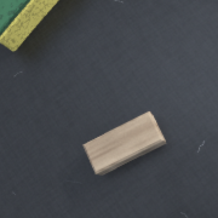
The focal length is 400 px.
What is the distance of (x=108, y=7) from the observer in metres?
0.280

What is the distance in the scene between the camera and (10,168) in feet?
0.905

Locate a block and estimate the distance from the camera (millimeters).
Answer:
(124, 143), 239 millimeters

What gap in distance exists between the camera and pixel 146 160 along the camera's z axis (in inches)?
9.95

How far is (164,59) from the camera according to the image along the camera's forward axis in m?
0.262
